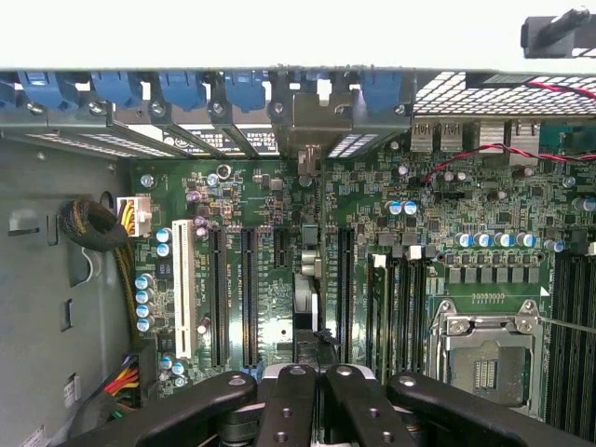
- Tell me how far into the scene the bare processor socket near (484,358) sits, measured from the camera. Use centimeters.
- Depth: 24.1cm.
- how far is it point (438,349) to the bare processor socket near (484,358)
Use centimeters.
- The distance is about 3.3cm.
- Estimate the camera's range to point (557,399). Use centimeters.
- Around 24.6cm.
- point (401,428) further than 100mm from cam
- no
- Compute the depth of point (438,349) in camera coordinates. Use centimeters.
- I'd estimate 23.9cm.
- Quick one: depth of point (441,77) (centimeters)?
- 13.4cm, roughly.
